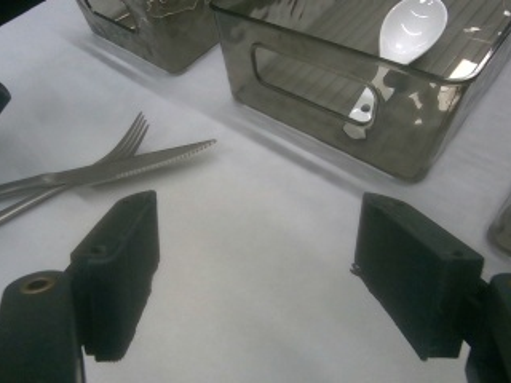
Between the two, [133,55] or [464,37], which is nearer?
[464,37]

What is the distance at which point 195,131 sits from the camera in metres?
0.26

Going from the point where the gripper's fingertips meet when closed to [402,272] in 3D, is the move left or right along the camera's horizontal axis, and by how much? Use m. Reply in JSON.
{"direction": "right", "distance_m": 0.035}

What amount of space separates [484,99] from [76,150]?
0.30 metres

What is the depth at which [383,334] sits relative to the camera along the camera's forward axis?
17.0cm

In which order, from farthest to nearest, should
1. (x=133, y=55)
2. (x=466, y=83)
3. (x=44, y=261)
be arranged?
(x=133, y=55) → (x=44, y=261) → (x=466, y=83)

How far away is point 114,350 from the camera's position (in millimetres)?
69

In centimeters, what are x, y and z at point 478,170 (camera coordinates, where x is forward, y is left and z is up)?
(21.6, -13.1, 1.3)

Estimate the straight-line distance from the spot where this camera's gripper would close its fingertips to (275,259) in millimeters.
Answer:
91

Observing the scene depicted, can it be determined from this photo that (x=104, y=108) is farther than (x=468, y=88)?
Yes

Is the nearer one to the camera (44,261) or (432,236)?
(432,236)

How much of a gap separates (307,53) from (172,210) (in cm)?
12.4

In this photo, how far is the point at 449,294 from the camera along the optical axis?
7.2 cm

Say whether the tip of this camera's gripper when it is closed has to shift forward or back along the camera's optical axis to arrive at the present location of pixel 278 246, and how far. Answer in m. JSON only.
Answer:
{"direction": "forward", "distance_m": 0.088}

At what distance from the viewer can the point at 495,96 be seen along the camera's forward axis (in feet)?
0.81

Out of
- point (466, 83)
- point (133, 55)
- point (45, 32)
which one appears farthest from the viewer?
point (45, 32)

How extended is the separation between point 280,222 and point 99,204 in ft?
0.41

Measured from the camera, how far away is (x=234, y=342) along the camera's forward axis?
174 mm

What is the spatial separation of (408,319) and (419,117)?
12.0cm

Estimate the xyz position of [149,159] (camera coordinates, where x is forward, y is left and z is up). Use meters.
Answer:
(0.234, 0.073, 0.023)

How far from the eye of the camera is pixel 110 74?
0.32m

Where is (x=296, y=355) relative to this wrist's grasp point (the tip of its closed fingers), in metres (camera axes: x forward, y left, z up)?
(0.056, -0.020, -0.072)

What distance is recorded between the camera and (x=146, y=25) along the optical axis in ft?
0.89

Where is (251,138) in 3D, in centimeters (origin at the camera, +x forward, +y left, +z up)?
(25.0, 0.3, 3.8)

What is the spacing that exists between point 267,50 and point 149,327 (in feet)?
0.58

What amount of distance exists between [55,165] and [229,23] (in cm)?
16.9

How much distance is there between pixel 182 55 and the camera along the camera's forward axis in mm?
293
